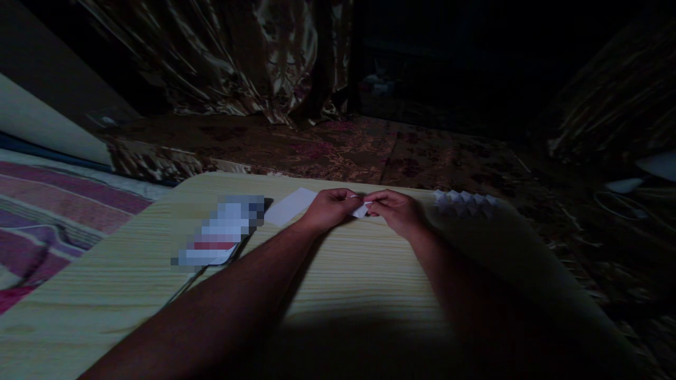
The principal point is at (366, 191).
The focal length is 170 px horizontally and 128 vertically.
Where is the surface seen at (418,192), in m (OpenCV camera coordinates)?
(0.134, 0.004, 0.428)

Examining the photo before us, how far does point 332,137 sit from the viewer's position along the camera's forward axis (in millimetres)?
962

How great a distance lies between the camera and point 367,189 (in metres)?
0.42

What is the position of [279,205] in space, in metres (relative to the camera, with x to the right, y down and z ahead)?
(-0.181, 0.038, 0.347)

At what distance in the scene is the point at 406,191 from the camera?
1.415 ft

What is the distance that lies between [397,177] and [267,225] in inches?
22.66

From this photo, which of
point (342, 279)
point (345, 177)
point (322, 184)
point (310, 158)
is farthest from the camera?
point (310, 158)

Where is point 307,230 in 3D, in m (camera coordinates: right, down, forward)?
(-0.086, 0.076, 0.245)

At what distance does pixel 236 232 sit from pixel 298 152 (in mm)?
626

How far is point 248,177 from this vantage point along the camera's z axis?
1.316 ft

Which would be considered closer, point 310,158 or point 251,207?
point 251,207

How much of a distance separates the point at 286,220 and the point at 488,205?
1.550 feet

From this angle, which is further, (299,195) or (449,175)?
(449,175)

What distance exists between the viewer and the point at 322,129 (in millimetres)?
1020

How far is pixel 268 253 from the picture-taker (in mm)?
215

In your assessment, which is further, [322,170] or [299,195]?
[322,170]

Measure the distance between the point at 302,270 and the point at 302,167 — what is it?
580 mm

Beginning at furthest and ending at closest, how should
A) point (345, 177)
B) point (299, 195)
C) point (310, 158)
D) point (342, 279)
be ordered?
point (310, 158), point (345, 177), point (299, 195), point (342, 279)

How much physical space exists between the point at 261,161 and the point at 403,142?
0.80 m

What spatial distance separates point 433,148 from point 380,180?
1.872 feet

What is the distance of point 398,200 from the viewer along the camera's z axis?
29.4cm

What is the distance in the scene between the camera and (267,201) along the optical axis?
35.0 centimetres

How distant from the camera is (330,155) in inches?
32.27
